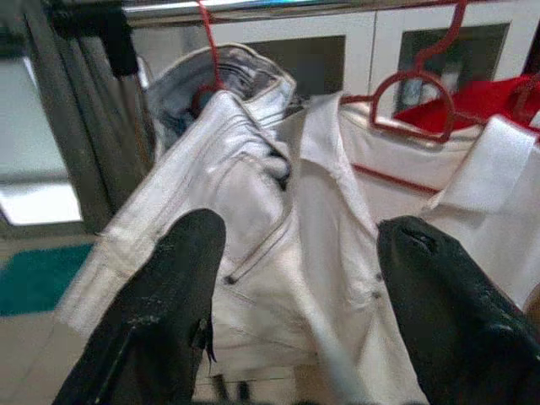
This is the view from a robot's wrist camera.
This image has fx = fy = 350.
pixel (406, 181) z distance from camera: 33.1 centimetres
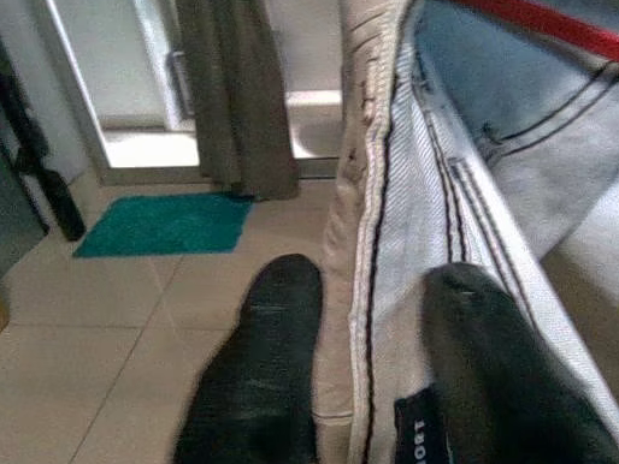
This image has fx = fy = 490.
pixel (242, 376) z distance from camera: 6.5 centimetres
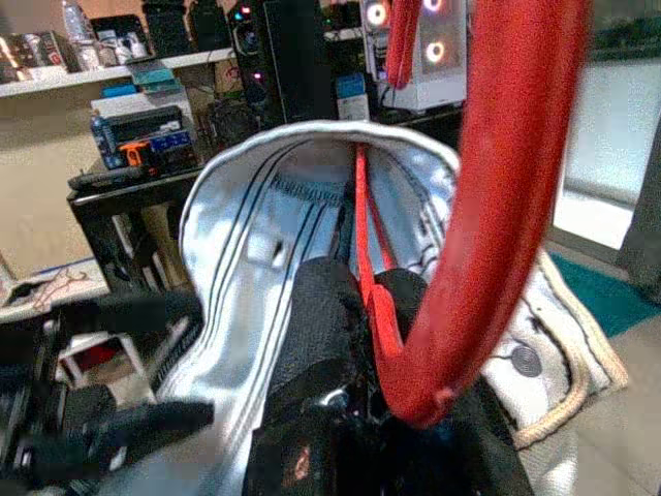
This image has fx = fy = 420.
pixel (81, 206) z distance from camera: 103.3 centimetres
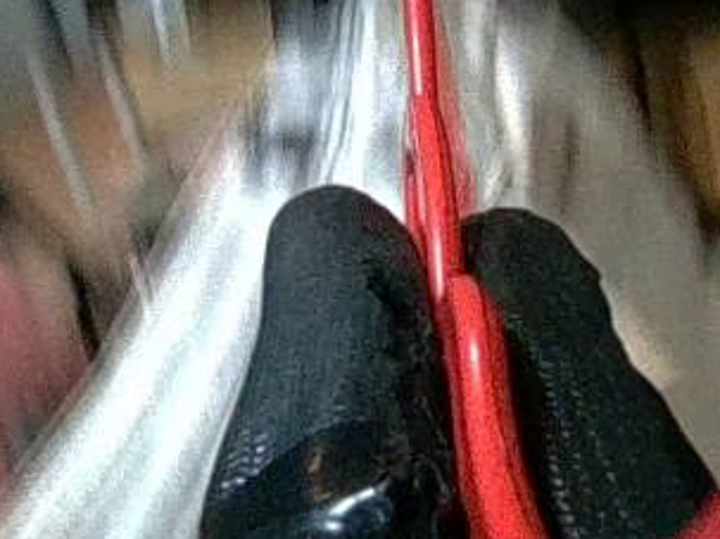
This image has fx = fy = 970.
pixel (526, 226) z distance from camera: 8.6 centimetres
